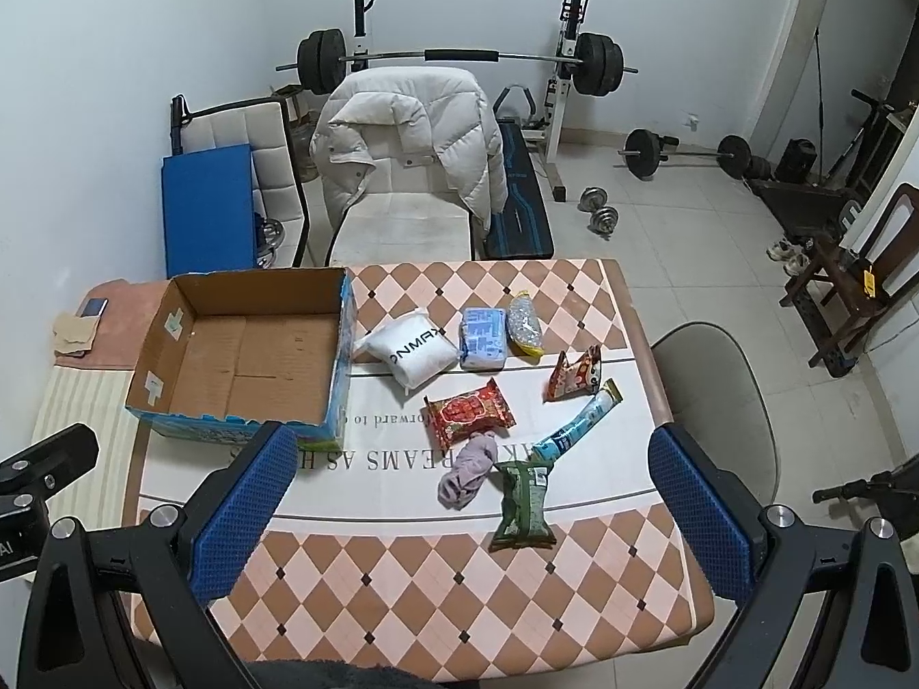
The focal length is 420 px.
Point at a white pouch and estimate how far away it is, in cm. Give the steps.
Location: (412, 354)
Endpoints: (385, 323), (427, 381)
Size in the image = √((427 − 385)² + (381 − 323)²) = 72 px
Physical size ≈ 11.0 cm
Depth = focal length × physical size / size in the image = 420 × 11.0 / 72 = 64.2 cm
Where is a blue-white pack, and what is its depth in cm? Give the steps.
Location: (482, 340)
Endpoints: (484, 307), (484, 371)
Size in the image = 371 − 307 = 64 px
Physical size ≈ 10.4 cm
Depth = focal length × physical size / size in the image = 420 × 10.4 / 64 = 68.2 cm
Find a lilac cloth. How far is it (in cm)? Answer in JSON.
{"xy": [468, 469], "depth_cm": 51.3}
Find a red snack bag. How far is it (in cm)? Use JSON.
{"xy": [468, 410], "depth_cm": 57.7}
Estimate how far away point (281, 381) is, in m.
0.610
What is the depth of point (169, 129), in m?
0.990
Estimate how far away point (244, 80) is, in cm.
145.0
